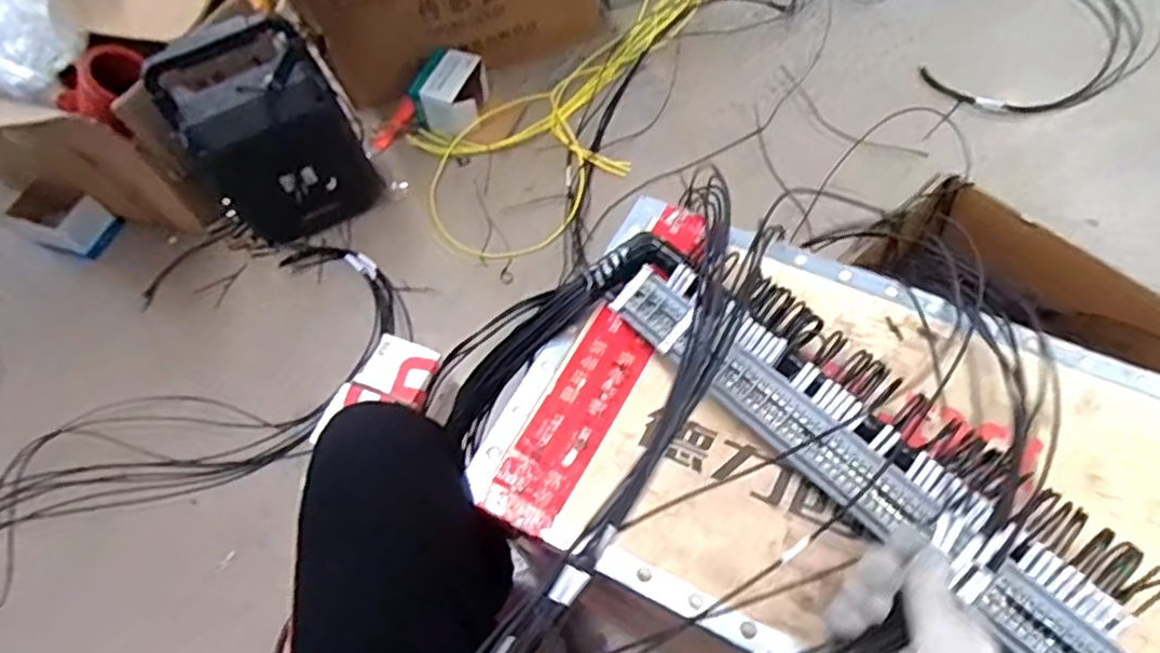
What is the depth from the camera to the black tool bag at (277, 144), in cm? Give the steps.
Edge pixels: (207, 27), (322, 232)
Real span parallel to the image plane ≈ 35.9 cm
Span in the image = √((322 - 207)² + (232 - 27)²) = 235 px
Focal length ≈ 670 px
Depth = focal length · real span / span in the image = 670 · 35.9 / 235 = 102.4 cm
